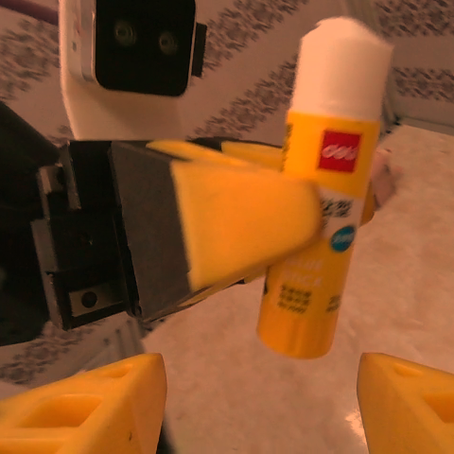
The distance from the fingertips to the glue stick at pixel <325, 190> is two inches.
